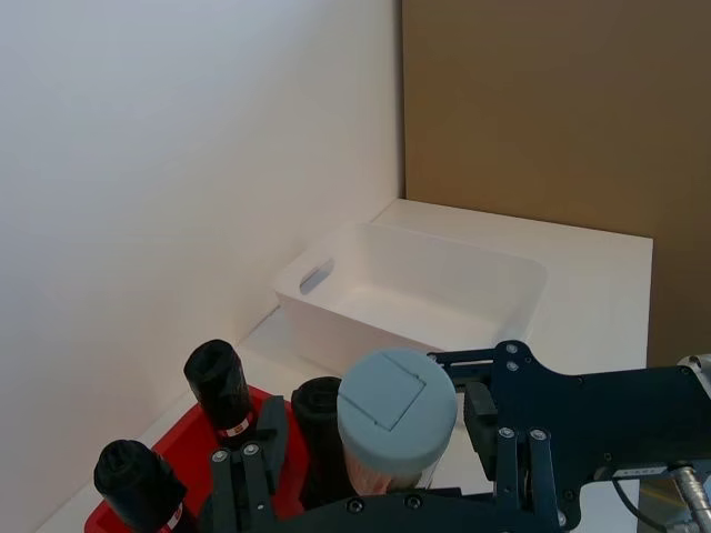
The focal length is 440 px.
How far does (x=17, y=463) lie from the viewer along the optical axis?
15.49 inches

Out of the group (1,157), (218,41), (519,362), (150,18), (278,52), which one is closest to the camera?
(519,362)

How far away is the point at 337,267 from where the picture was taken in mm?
653

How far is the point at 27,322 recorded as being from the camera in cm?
37.7

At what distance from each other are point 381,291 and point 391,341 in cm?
23.0

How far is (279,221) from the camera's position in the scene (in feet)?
2.143

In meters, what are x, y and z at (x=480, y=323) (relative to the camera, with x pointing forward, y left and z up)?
(0.609, -0.171, -0.087)

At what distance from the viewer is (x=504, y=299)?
58.2 cm

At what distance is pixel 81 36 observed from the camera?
1.214 feet

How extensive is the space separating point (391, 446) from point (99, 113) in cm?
39.7

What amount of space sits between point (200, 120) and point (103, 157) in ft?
0.400

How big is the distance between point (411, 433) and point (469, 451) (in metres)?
0.337

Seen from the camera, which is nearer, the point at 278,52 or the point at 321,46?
the point at 278,52

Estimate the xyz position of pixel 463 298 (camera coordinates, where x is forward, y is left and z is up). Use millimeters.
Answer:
(613, -149, -52)

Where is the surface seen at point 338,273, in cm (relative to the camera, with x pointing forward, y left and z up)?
(66.0, 2.9, -1.9)

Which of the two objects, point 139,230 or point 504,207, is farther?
point 504,207

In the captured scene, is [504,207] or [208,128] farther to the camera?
[504,207]

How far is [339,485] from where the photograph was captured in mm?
354

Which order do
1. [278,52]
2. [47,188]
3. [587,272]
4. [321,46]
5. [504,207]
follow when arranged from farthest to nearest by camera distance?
[504,207]
[587,272]
[321,46]
[278,52]
[47,188]

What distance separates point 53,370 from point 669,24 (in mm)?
898

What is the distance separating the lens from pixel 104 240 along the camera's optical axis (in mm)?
424

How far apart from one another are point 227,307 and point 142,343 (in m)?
0.127

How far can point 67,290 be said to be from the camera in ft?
1.318
